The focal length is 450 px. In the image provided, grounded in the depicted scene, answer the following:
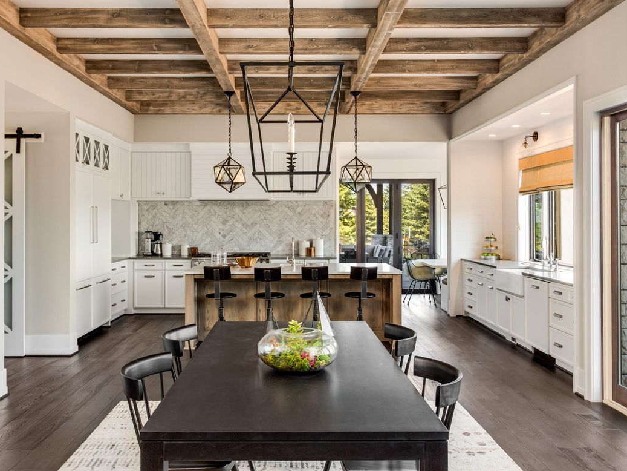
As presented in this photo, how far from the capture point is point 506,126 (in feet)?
19.2

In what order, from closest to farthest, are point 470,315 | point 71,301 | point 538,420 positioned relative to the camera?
point 538,420 → point 71,301 → point 470,315

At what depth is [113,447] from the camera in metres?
2.76

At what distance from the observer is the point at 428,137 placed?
693 cm

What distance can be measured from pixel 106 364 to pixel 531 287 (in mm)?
4502

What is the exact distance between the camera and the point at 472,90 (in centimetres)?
579

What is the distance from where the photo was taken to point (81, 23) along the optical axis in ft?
12.0

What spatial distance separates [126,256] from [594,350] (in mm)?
6177

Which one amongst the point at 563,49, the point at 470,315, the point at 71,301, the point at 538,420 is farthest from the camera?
the point at 470,315

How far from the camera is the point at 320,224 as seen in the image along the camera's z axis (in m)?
7.53

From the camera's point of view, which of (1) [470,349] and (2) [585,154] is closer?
(2) [585,154]

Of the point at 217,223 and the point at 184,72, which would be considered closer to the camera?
the point at 184,72

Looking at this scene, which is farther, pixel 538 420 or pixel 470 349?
pixel 470 349

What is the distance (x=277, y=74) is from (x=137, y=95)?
2.52 m

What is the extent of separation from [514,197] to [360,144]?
2.40m

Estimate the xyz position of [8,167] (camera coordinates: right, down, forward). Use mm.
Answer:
(-3254, -720, 4655)

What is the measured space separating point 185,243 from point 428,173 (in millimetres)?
4855

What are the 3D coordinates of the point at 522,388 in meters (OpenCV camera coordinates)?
(1.80, 1.32, 3.95)

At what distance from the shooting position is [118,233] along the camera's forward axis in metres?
7.06

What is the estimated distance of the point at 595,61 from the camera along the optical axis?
3.62 meters

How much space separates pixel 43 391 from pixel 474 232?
5.88m

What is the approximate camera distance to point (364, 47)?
4.34 meters

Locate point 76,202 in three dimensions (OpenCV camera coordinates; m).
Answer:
(-2.73, -0.38, 5.05)
